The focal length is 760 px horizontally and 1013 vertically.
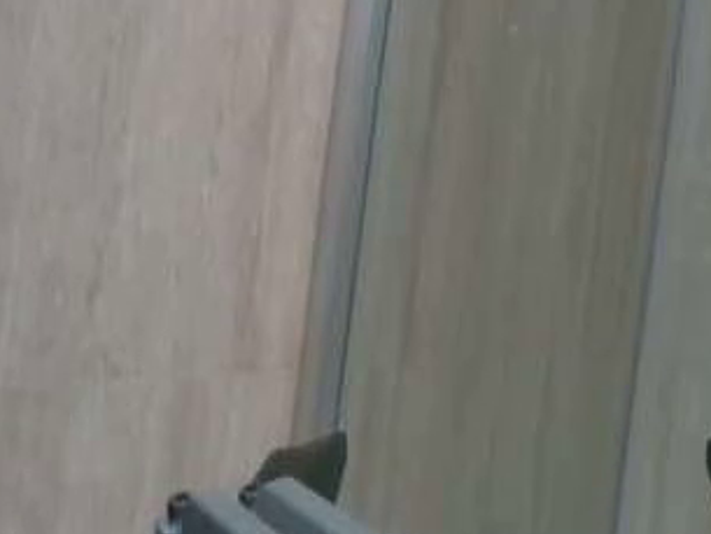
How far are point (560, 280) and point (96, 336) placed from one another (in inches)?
16.30

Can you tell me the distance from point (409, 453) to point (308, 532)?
650 mm

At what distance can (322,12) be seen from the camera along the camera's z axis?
2.748 ft

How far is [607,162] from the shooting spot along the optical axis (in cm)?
66.8

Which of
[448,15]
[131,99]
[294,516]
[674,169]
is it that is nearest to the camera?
[294,516]

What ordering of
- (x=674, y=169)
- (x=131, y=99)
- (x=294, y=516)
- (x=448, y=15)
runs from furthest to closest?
(x=448, y=15)
(x=131, y=99)
(x=674, y=169)
(x=294, y=516)

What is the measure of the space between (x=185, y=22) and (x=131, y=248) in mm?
162

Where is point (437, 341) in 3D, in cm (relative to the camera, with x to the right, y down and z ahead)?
(8.4, 5.7, 78.4)

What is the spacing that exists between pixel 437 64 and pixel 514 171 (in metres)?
0.14

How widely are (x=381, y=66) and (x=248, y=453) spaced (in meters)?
0.34

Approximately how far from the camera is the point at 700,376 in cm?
61.6

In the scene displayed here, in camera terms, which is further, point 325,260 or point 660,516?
point 325,260

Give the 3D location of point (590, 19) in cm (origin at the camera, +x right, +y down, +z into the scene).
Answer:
(21.9, -17.4, 68.8)

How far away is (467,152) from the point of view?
77.3 cm

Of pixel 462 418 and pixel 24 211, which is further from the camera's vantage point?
pixel 462 418

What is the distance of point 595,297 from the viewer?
2.193 ft

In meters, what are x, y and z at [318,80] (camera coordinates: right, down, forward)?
(-0.039, -0.152, 0.846)

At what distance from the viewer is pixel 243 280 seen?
81.4 centimetres

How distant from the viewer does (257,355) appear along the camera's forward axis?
839 mm

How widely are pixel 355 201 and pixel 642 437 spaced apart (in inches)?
14.23

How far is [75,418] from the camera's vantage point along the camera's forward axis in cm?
72.3

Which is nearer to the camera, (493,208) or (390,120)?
(493,208)

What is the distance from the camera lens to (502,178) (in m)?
0.74
